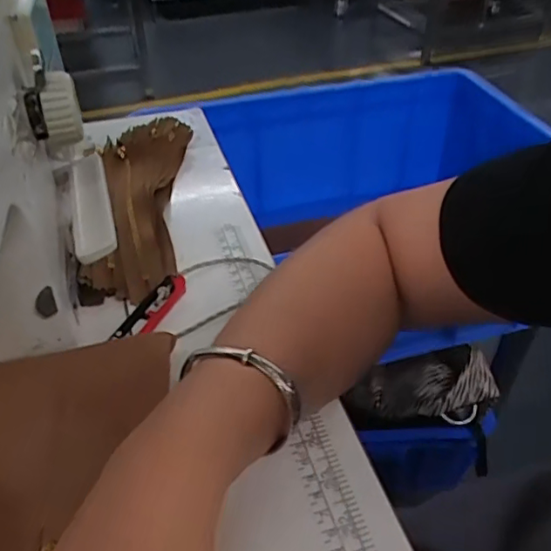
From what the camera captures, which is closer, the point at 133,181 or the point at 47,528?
the point at 47,528

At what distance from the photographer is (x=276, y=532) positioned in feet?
0.935

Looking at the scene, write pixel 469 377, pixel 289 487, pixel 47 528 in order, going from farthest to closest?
pixel 469 377 > pixel 289 487 > pixel 47 528

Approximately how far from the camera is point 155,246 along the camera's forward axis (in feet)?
1.387

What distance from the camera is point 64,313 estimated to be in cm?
34.3

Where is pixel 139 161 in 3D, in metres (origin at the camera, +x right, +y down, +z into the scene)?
(-0.117, -0.098, 0.498)

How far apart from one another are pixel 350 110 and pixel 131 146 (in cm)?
45.2

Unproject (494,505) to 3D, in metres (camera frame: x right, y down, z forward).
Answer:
(0.178, 0.186, 0.469)

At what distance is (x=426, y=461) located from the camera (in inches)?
32.18

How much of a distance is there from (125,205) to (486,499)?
1.233ft

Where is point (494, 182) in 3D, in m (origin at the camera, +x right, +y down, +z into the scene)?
(0.123, -0.052, 0.325)

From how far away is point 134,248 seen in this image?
1.369 ft

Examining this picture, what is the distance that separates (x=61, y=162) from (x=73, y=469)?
8.63 inches

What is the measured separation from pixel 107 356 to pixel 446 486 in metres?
0.682

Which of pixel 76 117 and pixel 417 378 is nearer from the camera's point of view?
pixel 76 117

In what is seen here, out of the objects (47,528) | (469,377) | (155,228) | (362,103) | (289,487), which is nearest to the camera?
(47,528)

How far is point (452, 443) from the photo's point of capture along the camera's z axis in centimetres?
80.1

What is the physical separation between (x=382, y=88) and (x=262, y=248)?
49.8cm

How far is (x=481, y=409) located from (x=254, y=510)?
0.574 m

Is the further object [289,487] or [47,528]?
[289,487]

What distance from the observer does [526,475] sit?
489mm

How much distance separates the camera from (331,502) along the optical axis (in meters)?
0.295

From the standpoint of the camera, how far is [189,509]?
0.674 feet
